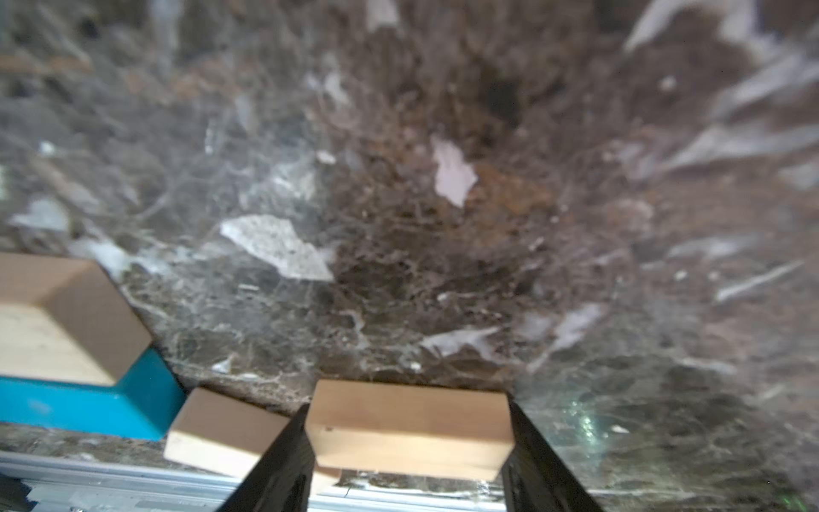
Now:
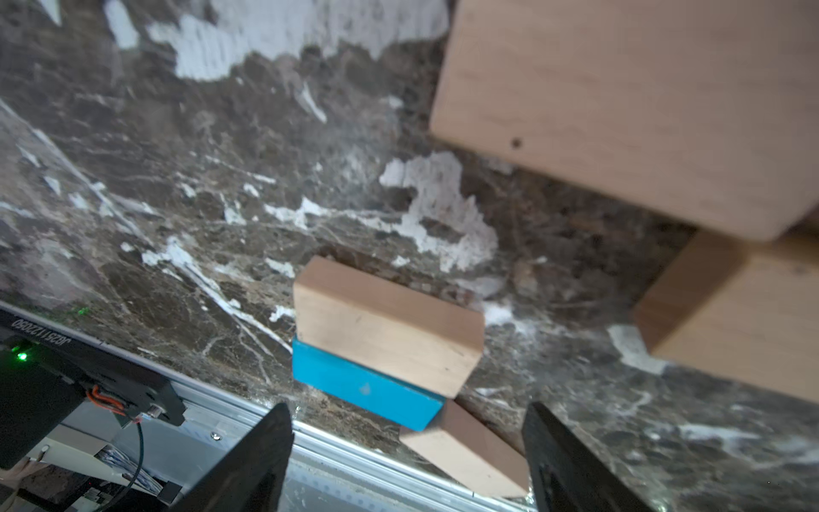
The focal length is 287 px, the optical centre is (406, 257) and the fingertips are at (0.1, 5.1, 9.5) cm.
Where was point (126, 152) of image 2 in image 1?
out of view
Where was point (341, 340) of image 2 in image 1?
out of view
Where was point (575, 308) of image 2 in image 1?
[160, 213]
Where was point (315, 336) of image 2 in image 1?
out of view
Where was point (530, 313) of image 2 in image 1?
[133, 240]
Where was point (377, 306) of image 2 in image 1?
out of view
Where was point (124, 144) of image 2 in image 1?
out of view
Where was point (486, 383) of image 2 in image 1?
[210, 356]
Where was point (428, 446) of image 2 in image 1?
[187, 454]
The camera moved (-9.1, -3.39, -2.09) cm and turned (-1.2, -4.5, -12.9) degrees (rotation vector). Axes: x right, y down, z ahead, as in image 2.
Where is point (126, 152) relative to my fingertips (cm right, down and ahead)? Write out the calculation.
Match in image 1: out of view, so can't triangulate
Depth ≈ 9.4 cm
Right of the camera ≈ -9.2 cm
Down from the camera ≈ -3.2 cm
From the fingertips = (right, down, depth) - fingertips = (-9.2, -3.2, 9.4) - (0.1, 5.1, 9.5) = (-9.3, -8.3, -0.1) cm
Would closing now pinch that exact spot? no
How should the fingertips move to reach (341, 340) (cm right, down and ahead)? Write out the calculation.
Match in image 1: out of view, so can't triangulate
Depth ≈ 9.8 cm
Right of the camera ≈ -2.2 cm
Down from the camera ≈ 2.6 cm
From the fingertips = (right, down, depth) - fingertips = (-2.2, 2.6, 9.8) - (0.1, 5.1, 9.5) = (-2.3, -2.5, 0.3) cm
Would closing now pinch that exact spot? no
